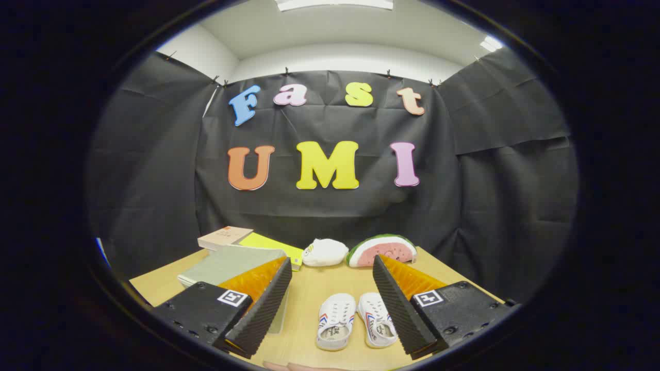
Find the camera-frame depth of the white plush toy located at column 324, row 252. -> ~0.600 meters
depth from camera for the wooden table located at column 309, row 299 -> ~0.367 meters
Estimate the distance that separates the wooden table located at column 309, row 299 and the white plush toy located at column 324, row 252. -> ~0.248 meters
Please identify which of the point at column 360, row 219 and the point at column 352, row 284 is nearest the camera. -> The point at column 352, row 284
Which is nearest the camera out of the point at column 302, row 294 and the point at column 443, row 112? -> The point at column 302, row 294
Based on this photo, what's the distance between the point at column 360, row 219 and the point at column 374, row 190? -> ~0.199 meters
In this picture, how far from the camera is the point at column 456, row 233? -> ~0.894 meters
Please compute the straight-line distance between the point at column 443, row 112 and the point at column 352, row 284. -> ~1.296 meters
